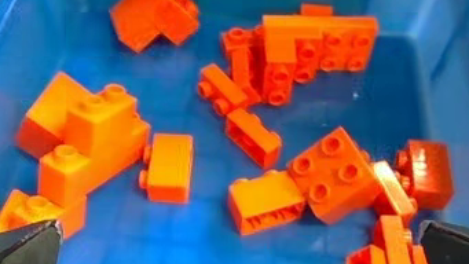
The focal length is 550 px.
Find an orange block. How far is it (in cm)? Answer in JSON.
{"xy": [267, 202], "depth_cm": 23.0}
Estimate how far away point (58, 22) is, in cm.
29.4
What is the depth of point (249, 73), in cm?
27.8
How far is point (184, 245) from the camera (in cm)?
23.4
